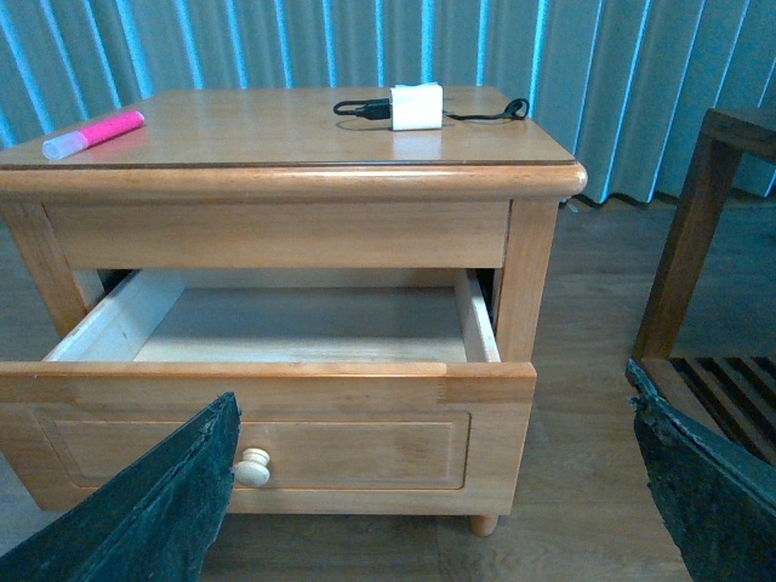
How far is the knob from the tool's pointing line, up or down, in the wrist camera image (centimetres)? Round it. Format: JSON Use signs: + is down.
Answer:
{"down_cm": 19}
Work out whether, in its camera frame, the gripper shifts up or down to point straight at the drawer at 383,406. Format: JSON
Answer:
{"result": "down"}
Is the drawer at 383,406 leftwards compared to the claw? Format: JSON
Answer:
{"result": true}
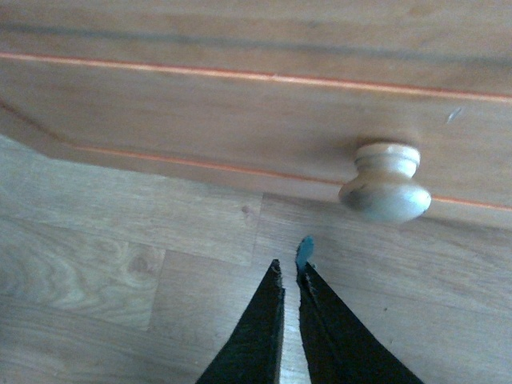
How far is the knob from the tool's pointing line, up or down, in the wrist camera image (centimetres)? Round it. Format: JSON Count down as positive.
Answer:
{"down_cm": -3}
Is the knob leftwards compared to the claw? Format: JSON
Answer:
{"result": false}
